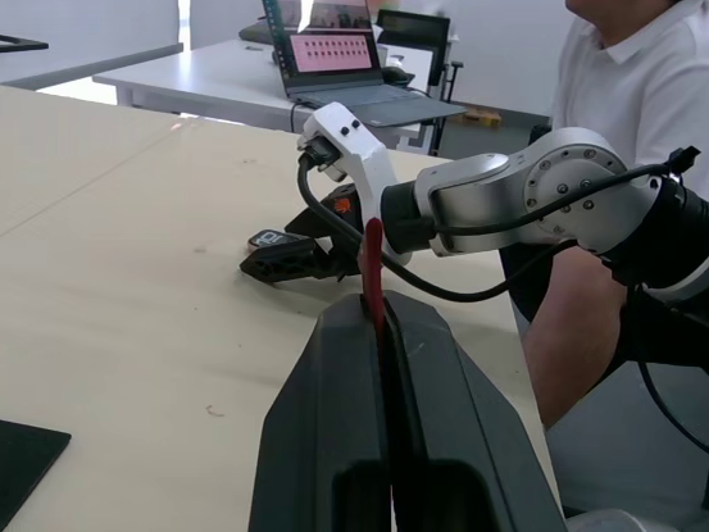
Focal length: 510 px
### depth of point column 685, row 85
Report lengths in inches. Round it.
30 inches, roughly.

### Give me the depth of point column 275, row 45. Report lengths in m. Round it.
Approximately 1.04 meters.

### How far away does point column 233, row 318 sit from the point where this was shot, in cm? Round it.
The camera is 33 centimeters from point column 233, row 318.

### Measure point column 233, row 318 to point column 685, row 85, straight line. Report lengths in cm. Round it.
Best guess: 78 centimeters.

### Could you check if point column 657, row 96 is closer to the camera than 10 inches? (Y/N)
N

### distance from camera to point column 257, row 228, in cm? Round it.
Approximately 44 centimeters.

